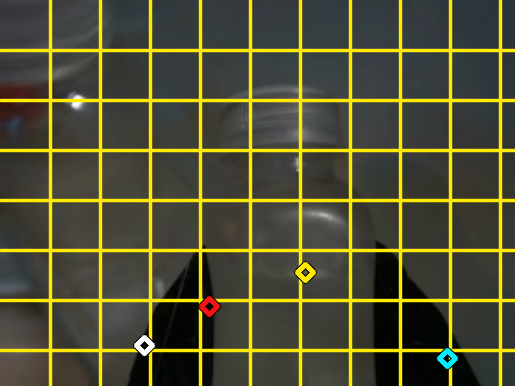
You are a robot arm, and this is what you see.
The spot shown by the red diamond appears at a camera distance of 8.8 cm.
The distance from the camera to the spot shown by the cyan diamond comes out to 6.6 cm.
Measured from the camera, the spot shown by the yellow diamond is 8.0 cm away.
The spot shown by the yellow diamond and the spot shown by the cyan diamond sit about 3.4 cm from each other.
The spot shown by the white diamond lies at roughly 7.0 cm from the camera.
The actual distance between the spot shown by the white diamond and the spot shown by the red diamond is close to 2.2 cm.
